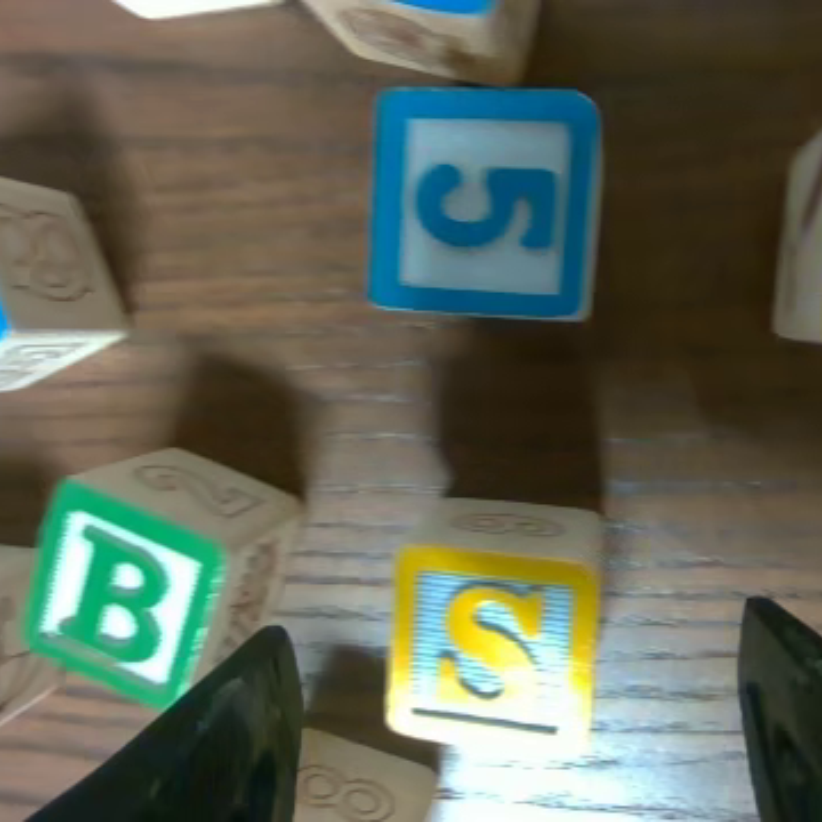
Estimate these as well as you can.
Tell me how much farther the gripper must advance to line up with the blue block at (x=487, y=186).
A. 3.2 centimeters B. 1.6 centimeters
A.
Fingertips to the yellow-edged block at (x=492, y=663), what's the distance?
1.3 centimeters
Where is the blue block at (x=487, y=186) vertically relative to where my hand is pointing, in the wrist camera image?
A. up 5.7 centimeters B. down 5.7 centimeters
A.
